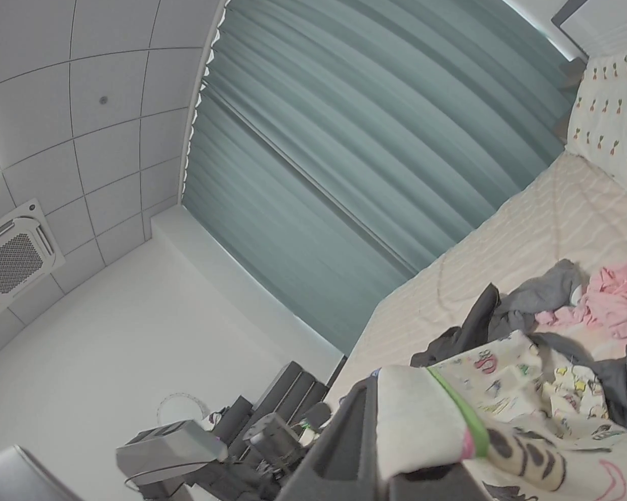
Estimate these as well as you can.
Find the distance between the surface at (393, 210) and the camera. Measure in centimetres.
176
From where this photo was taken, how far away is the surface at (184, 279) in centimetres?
322
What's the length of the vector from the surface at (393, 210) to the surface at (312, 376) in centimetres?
209
